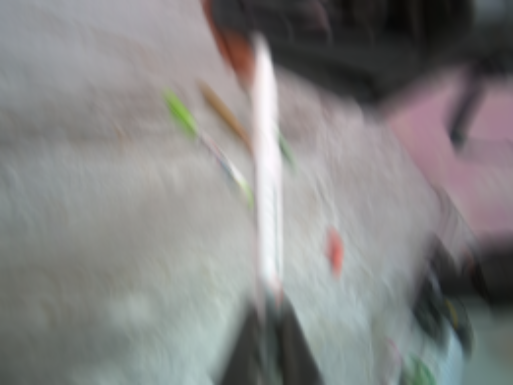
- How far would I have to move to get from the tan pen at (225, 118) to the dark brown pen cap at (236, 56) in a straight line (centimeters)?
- It comes to 19.6 centimeters.
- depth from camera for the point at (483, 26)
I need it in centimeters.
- Somewhere near 5.6 centimeters.
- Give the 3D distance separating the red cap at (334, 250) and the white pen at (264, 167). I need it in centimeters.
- About 25.7 centimeters, straight-line.
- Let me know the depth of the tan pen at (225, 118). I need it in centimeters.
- It's 28.3 centimeters away.
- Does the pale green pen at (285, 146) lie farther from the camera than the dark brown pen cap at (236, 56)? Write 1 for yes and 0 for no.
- 1
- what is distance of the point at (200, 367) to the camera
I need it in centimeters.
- The point at (200, 367) sits about 18.2 centimeters away.
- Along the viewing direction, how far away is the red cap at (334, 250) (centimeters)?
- It's roughly 29.0 centimeters from the lens.
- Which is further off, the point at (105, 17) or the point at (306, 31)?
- The point at (105, 17) is deeper.
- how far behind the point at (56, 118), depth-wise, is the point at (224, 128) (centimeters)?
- 8.6 centimeters more distance.
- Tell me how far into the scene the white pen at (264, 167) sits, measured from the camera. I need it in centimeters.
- About 7.0 centimeters.
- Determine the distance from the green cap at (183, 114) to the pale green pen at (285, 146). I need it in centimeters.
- I'd say 14.3 centimeters.
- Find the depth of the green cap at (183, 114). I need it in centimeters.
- Looks like 25.2 centimeters.
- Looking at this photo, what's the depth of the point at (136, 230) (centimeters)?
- Depth: 19.8 centimeters.
